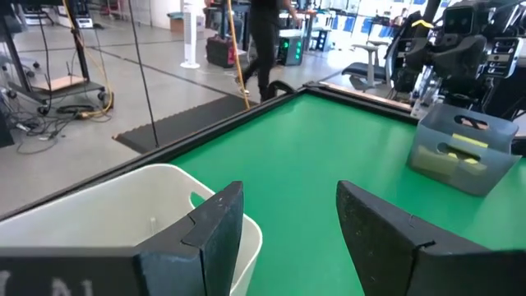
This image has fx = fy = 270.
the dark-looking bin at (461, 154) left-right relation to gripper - right
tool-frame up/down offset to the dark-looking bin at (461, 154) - down by 9 cm
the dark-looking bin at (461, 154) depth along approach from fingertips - 28 cm
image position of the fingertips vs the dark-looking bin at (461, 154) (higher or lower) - lower
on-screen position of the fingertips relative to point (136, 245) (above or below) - above
